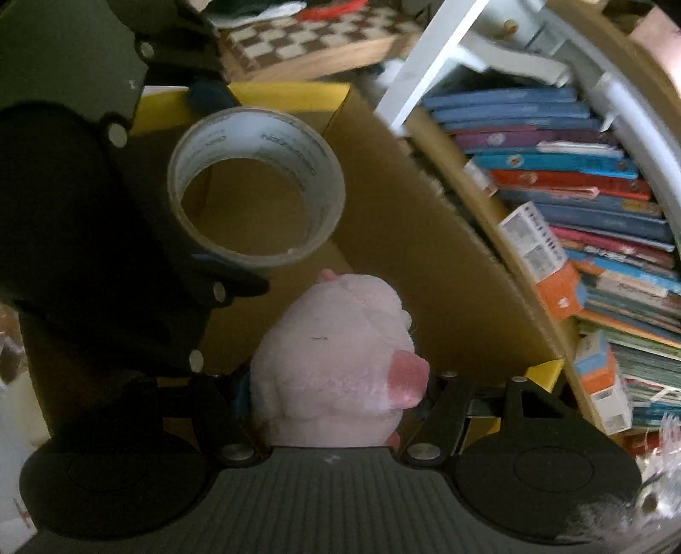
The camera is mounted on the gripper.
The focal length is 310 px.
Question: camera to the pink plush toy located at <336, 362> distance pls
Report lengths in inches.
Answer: Close to 3.8 in.

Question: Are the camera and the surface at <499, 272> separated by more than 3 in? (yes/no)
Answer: Yes.

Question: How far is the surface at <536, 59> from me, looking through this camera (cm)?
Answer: That's 23.2 cm.

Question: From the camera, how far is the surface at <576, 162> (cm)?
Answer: The depth is 27.4 cm.

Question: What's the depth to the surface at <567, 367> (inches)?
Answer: That's 11.6 in.

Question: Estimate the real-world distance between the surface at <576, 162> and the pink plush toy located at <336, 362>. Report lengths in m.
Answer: That's roughly 0.383 m.

